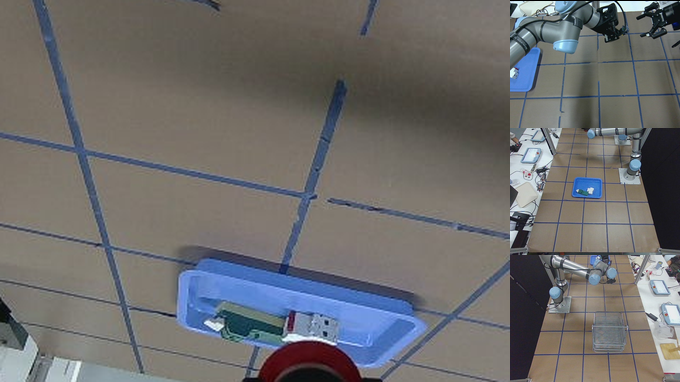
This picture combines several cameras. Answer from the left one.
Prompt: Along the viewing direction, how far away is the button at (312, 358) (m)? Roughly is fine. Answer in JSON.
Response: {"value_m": 0.28}

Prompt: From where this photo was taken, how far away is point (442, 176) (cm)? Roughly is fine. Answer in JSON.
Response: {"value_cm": 60}

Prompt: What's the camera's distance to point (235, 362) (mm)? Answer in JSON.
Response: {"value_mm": 1279}

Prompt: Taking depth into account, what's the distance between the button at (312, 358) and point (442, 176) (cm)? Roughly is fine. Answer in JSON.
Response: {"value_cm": 36}

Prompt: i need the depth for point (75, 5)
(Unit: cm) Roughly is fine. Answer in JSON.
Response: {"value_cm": 50}

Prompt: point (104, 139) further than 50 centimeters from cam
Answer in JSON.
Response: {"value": true}

